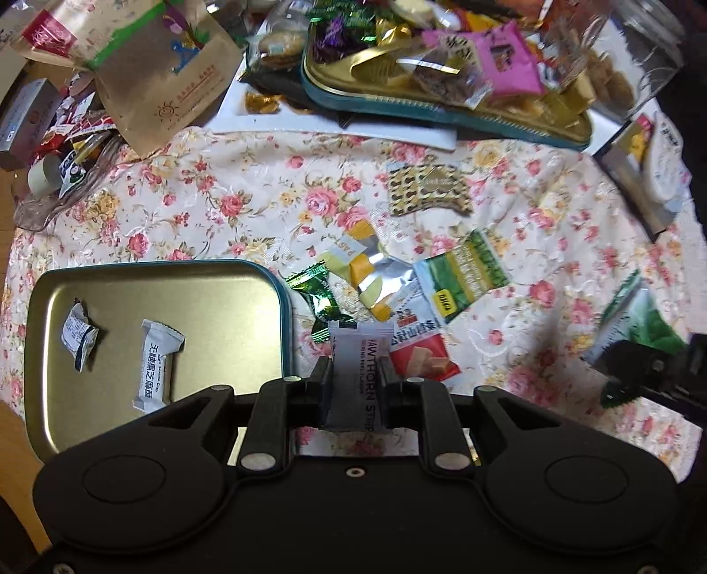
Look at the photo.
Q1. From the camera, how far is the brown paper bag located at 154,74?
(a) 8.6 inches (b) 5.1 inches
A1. a

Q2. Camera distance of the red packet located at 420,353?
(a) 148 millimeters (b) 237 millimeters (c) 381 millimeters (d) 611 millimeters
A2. b

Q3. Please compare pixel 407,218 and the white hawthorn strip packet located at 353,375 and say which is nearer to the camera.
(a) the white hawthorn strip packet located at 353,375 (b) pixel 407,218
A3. a

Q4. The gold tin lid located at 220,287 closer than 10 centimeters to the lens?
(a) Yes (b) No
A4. b

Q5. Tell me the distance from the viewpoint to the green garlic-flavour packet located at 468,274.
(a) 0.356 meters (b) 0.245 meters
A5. b

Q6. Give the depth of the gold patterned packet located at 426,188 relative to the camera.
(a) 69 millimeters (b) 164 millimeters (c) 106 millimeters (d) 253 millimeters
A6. d

